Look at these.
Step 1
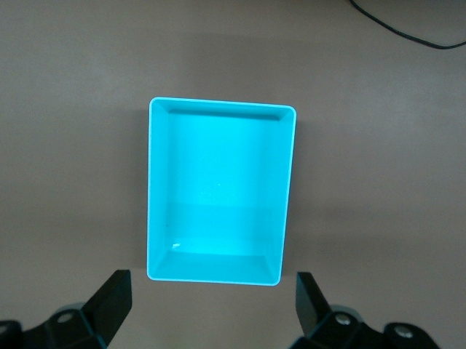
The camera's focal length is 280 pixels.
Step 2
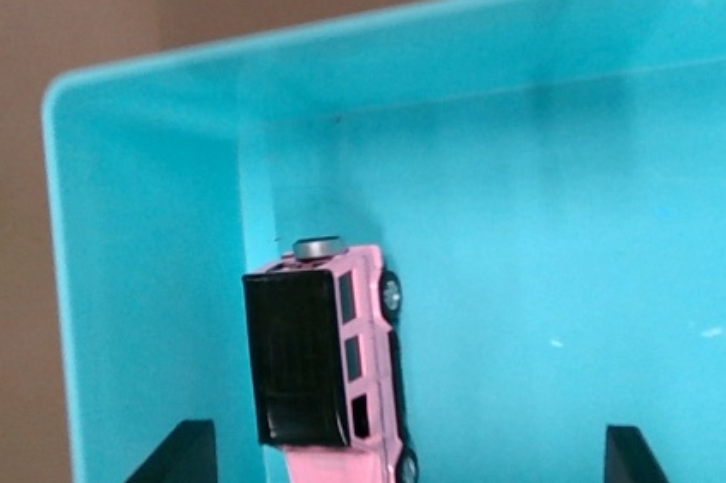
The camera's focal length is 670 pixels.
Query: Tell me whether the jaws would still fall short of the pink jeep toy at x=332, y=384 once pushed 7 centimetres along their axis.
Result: Yes
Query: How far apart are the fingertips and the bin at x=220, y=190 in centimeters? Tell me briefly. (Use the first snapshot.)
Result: Something like 39.9 centimetres.
